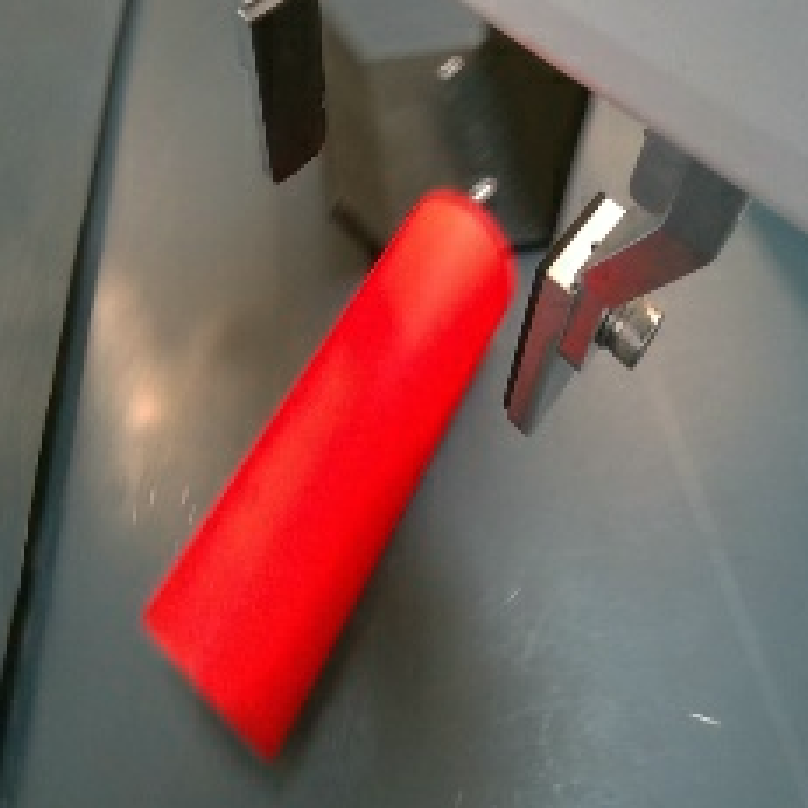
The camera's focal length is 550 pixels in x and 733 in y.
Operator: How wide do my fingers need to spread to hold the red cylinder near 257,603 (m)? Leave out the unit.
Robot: 0.047
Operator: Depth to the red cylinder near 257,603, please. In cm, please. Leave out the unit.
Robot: 14.8
